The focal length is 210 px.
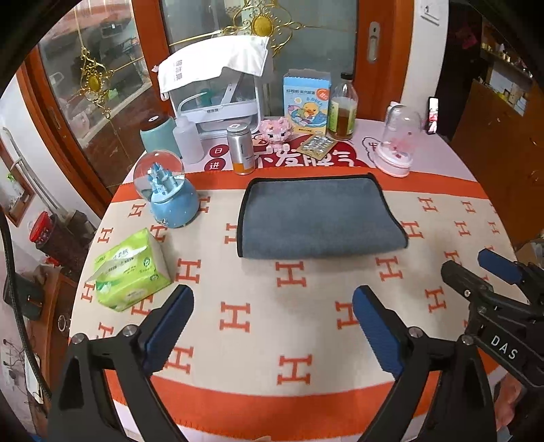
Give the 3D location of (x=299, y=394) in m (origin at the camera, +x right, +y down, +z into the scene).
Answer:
(0.040, 0.227, 0.222)

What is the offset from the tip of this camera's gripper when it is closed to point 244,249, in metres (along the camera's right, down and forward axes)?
(-0.040, -0.005, 0.197)

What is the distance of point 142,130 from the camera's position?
0.434 meters

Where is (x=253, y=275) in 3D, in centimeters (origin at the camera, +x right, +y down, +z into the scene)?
(-2.8, 7.3, 33.2)

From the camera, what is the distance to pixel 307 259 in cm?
34.2

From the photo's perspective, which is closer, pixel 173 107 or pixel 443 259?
pixel 443 259

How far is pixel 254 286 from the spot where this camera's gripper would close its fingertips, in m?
0.200

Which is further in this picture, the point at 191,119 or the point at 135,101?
the point at 135,101

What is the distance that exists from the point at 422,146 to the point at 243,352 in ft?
2.564

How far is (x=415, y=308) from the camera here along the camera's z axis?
273 mm

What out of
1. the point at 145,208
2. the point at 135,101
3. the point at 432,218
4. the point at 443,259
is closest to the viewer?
the point at 443,259

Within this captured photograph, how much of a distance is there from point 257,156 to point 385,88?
21.39 inches

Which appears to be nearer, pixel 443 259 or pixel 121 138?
pixel 443 259

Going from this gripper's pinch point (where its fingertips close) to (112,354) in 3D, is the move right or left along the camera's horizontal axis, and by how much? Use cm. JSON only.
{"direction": "left", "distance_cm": 6.1}

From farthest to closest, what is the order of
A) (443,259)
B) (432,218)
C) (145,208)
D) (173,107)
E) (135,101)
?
(135,101), (173,107), (145,208), (432,218), (443,259)

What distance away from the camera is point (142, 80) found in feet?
2.809

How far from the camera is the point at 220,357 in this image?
25.9 centimetres

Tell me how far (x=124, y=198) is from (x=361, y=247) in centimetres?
58.1

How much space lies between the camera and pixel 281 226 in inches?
14.38

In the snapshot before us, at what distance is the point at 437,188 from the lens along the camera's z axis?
1.395 ft

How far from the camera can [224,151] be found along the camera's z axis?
21.19 inches

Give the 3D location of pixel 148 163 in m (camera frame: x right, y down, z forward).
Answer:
(-0.214, -0.116, 0.308)

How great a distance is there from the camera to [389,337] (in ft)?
0.226

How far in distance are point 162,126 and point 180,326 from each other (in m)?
0.519

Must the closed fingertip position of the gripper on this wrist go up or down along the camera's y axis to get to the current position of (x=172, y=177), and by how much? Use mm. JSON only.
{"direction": "up", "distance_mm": 131}

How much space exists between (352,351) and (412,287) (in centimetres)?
15.5

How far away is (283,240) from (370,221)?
168 mm
